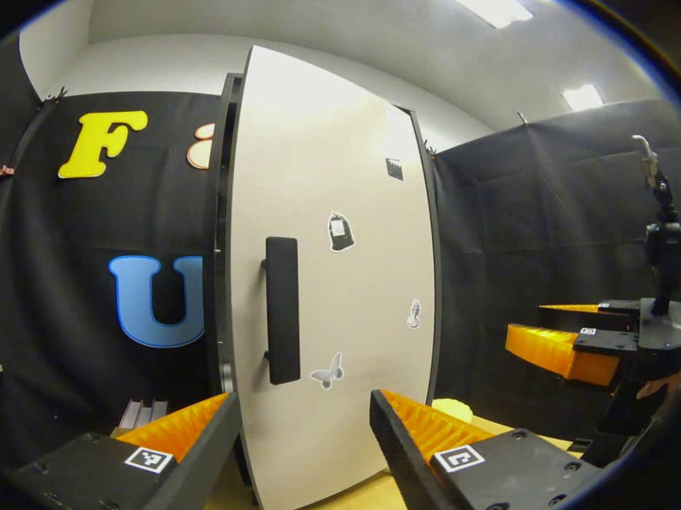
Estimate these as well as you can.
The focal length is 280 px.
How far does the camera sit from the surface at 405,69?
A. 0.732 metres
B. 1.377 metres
B

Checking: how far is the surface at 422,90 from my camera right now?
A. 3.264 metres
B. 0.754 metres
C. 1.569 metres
C

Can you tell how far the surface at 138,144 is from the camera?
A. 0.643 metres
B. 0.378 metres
A

